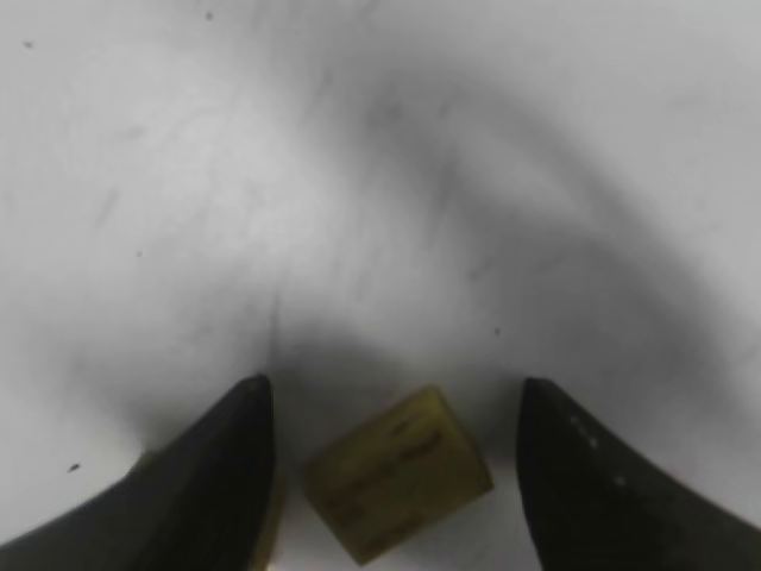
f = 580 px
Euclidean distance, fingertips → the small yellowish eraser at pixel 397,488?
0.4 inches
